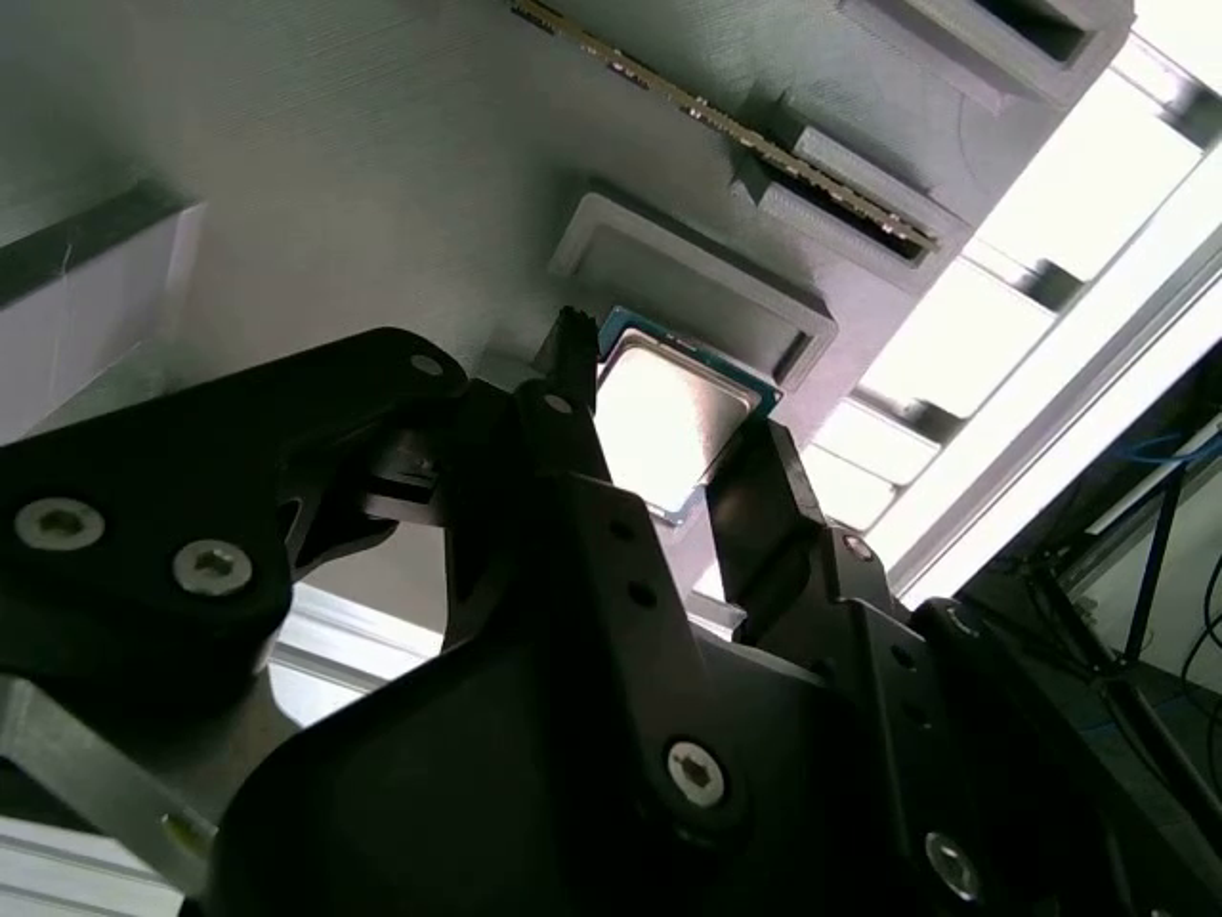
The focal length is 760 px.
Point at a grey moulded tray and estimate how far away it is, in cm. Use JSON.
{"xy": [634, 258], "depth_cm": 14.8}
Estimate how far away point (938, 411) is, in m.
0.186
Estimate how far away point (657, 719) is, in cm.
6.8
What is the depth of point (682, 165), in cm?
14.7
